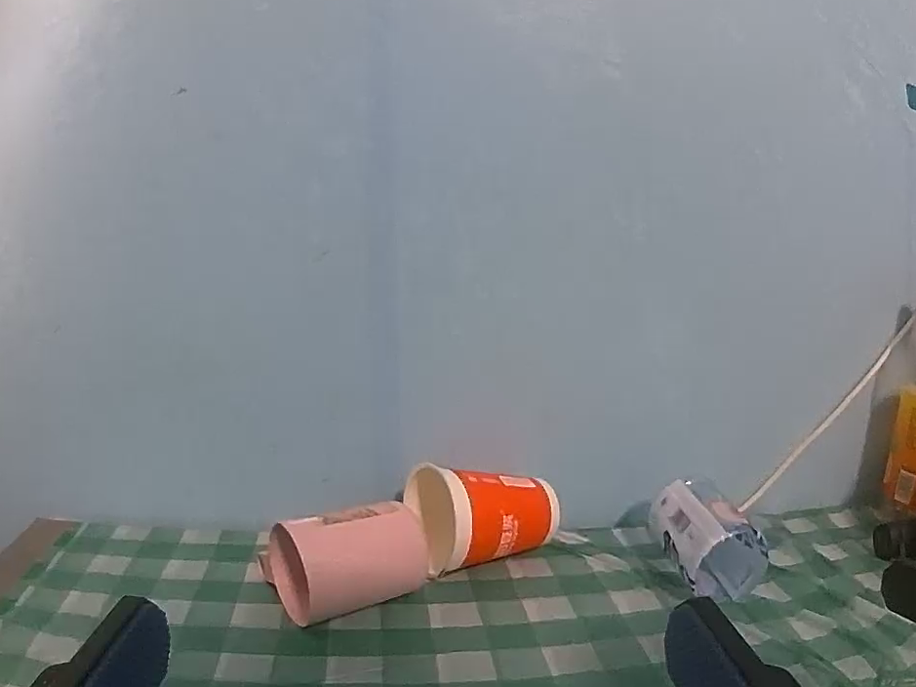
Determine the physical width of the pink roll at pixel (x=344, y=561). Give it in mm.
69 mm
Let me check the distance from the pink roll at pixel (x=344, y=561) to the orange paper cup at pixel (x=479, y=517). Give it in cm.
11.3 cm
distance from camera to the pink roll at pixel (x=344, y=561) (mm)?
387 mm
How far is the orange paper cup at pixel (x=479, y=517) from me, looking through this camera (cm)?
44.6 cm
